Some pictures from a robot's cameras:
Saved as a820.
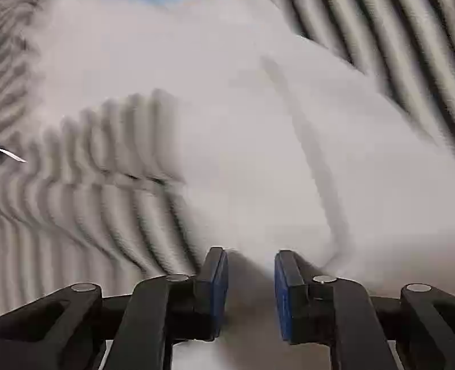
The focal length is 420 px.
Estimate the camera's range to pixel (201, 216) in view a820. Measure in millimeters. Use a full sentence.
Seen from the camera, pixel (201, 216) in view a820 lies at a depth of 184 millimeters.
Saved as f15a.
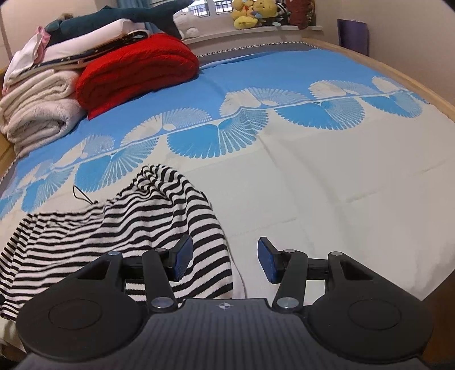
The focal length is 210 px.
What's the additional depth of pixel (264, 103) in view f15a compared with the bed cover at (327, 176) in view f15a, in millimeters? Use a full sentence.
Depth-wise, pixel (264, 103) in view f15a exceeds the bed cover at (327, 176) in view f15a by 221 millimeters.
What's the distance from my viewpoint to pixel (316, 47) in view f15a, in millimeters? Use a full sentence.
Pixel (316, 47) in view f15a is at a depth of 1050 millimeters.
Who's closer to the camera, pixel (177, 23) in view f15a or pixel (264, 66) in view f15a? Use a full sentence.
In the comparison between pixel (177, 23) in view f15a and pixel (264, 66) in view f15a, the closer to the camera is pixel (264, 66) in view f15a.
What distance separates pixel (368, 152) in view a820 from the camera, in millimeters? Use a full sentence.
Seen from the camera, pixel (368, 152) in view a820 lies at a depth of 163 millimeters.
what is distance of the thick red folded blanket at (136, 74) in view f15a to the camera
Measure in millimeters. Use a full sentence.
The range from the camera to the thick red folded blanket at (136, 74) in view f15a is 754 millimeters.
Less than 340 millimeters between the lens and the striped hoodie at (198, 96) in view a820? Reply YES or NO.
YES
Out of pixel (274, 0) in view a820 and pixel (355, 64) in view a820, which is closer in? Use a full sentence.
Of pixel (274, 0) in view a820 and pixel (355, 64) in view a820, the camera is closer to pixel (355, 64) in view a820.
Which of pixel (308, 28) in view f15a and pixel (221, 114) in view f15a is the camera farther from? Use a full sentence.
Between pixel (308, 28) in view f15a and pixel (221, 114) in view f15a, the greater distance from the camera belongs to pixel (308, 28) in view f15a.
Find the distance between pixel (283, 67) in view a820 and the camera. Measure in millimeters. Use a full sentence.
Pixel (283, 67) in view a820 is at a depth of 188 millimeters.
